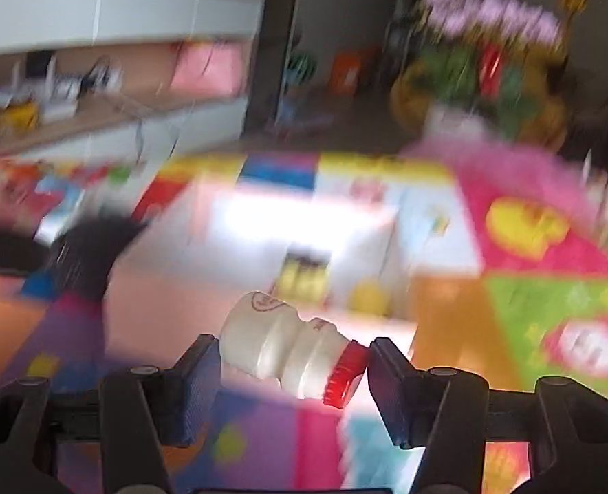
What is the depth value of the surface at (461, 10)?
119.0 centimeters

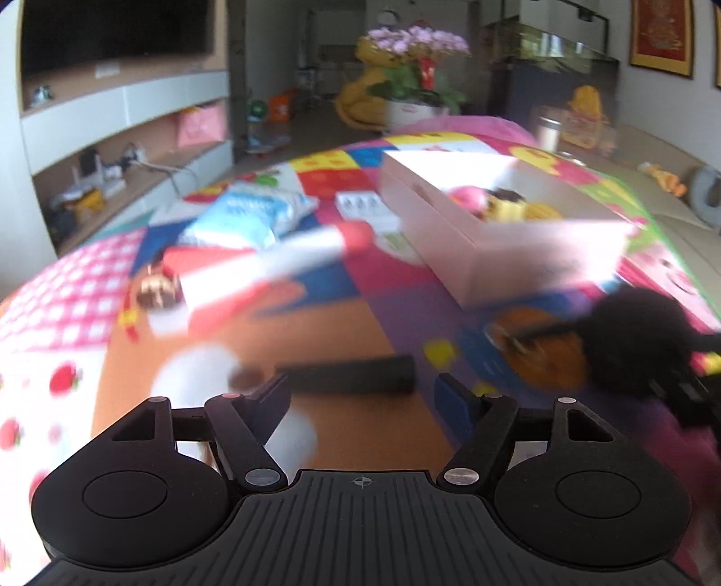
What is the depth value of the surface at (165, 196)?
139.4 centimeters

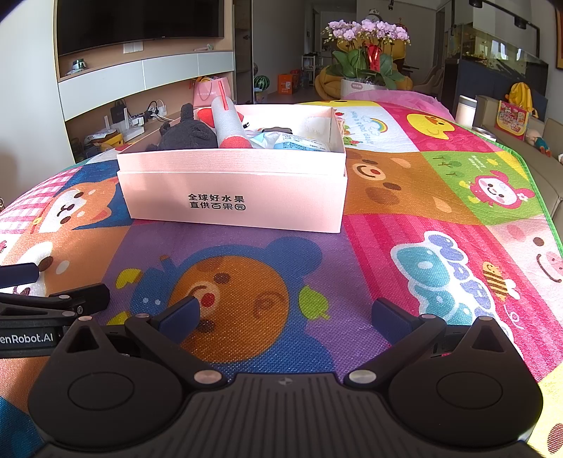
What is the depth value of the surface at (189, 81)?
185.2 centimeters

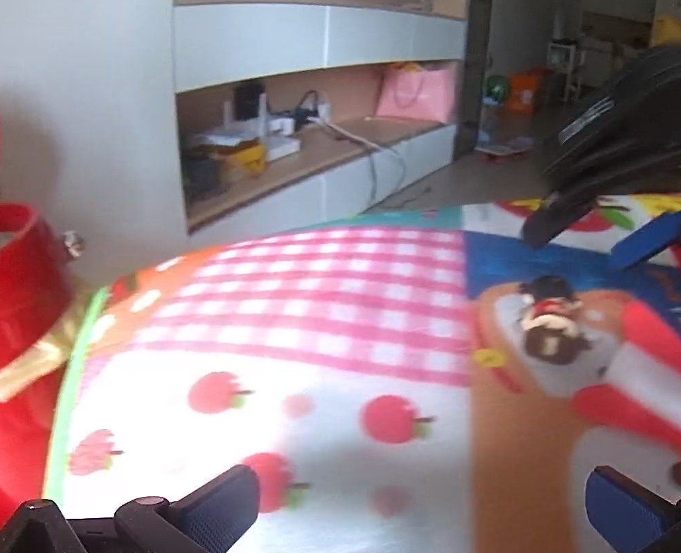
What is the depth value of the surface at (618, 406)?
22.5 centimeters

